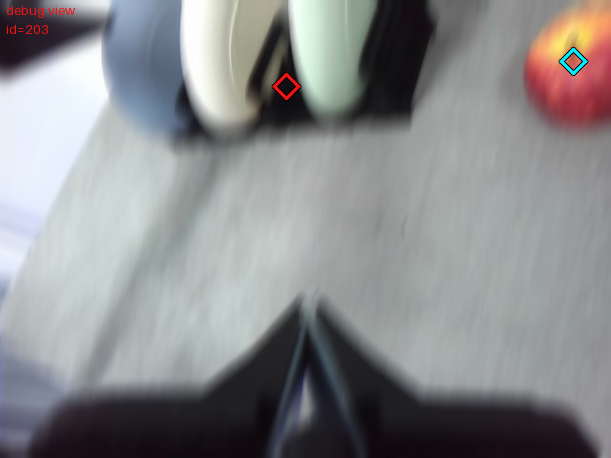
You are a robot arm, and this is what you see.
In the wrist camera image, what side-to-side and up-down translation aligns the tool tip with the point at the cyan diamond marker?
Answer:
Approximately 0.167 m right and 0.072 m up.
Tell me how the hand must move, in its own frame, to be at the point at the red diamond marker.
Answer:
0.031 m left, 0.043 m up and 0.441 m forward, gripper frame.
